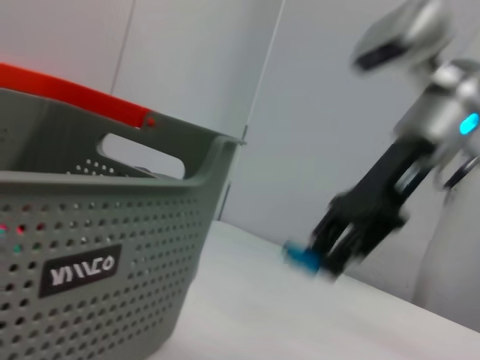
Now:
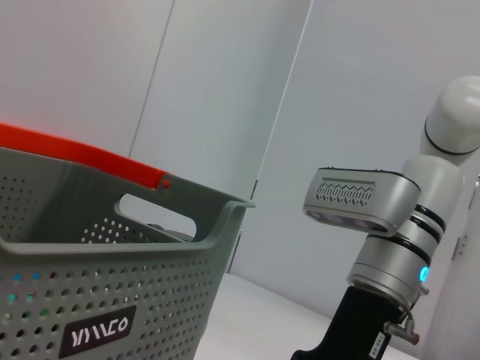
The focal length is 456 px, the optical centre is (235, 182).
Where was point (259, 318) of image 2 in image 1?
[248, 262]
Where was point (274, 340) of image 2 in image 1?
[263, 283]
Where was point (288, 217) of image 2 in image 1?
[278, 162]
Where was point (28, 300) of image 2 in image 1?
[0, 234]
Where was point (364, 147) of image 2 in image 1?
[357, 89]
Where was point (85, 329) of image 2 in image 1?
[65, 267]
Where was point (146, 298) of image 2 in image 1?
[132, 236]
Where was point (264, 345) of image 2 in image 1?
[254, 287]
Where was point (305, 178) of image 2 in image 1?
[296, 122]
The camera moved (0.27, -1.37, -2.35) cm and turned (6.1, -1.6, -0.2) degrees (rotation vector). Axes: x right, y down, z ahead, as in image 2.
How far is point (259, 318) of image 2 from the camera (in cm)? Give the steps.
In image 1: (248, 262)
Lens distortion: small
With the camera's turn undone = (248, 262) rotated by (-6.1, 1.6, 0.2) degrees = (261, 313)
Disparity in y = 313 - 318 = -5 px, too small to triangulate
Estimated depth: about 74.3 cm
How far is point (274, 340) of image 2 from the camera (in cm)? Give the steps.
In image 1: (263, 283)
Lens distortion: small
With the camera's turn undone = (263, 283) rotated by (-6.1, 1.6, 0.2) degrees = (276, 336)
Disparity in y = 336 - 340 = -4 px, too small to triangulate
Estimated depth: about 66.4 cm
